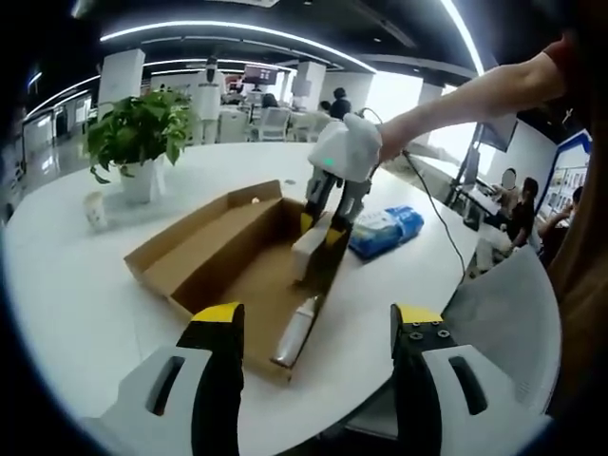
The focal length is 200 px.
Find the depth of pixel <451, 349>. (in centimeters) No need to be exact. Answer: 5 centimeters
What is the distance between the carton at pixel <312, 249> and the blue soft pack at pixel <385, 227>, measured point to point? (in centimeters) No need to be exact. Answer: 22 centimeters
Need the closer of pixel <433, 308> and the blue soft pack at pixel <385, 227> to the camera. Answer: pixel <433, 308>
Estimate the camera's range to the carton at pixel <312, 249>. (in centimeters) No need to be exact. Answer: 28 centimeters
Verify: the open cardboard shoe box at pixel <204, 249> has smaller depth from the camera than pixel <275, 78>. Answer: yes
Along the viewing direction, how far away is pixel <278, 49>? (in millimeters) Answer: 4064 millimeters
